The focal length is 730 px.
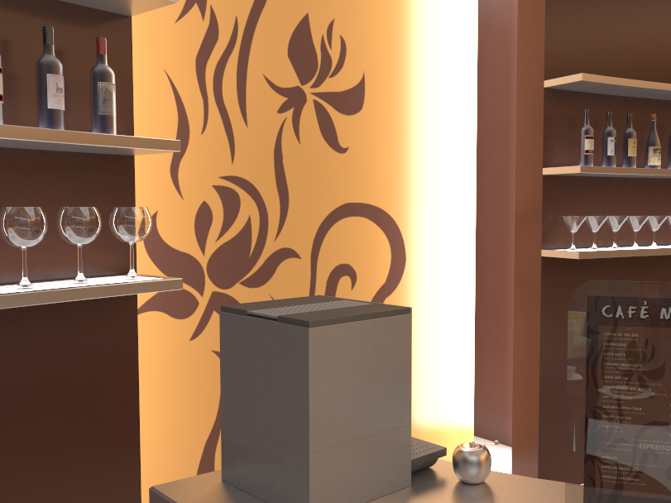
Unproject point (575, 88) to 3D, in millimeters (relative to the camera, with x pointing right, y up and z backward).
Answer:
(1236, 841, -3752)

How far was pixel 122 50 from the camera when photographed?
237 cm

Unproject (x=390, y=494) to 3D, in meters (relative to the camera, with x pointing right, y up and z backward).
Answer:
(0.10, -0.45, -1.34)

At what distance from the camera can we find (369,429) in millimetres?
1303

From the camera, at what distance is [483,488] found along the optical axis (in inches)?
53.7

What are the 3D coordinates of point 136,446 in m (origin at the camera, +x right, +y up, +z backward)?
(-0.66, -0.65, -2.46)

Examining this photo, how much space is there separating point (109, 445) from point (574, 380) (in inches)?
68.0

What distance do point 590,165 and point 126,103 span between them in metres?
2.36

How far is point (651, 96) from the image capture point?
13.2 feet

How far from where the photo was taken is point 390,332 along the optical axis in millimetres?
1328

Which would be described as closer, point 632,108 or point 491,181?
point 632,108

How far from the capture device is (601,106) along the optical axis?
3.94 metres

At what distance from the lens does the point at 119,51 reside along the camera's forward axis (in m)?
2.36

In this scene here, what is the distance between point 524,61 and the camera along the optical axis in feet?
12.6

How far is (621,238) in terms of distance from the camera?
406 cm

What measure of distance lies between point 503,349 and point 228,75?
269 cm

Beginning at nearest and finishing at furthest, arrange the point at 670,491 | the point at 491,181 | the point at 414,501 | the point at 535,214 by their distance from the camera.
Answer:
the point at 670,491, the point at 414,501, the point at 535,214, the point at 491,181

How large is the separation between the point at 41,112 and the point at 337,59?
2.11m

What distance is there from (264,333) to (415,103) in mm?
3155

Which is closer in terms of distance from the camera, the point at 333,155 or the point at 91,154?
the point at 91,154

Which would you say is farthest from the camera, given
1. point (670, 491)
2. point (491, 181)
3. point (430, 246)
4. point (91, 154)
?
point (491, 181)

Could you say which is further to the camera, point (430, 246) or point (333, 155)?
point (430, 246)

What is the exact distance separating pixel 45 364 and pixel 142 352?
3.56 feet
